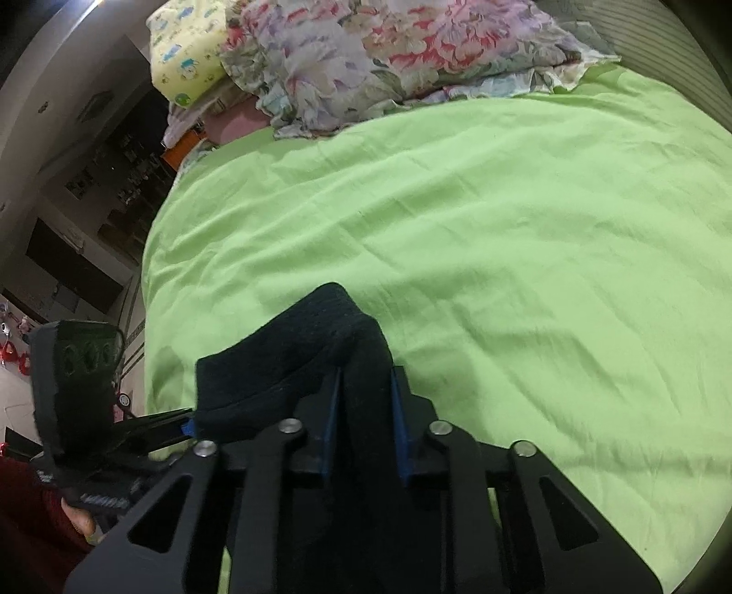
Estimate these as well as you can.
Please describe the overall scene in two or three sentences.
The photograph shows a bed or similar surface covered with a light green sheet, with floral and yellow patterned pillows at its far end. In the foreground, a black gripper is positioned around a piece of dark fabric. A tiled floor and a dimly lit room are visible to the left.

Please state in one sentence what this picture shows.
The picture shows a black gripper with a dark piece of cloth between its fingers above a light green sheet, with patterned pillows in the background.

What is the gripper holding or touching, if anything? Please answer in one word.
Fabric

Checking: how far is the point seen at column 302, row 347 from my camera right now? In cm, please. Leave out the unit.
12.4

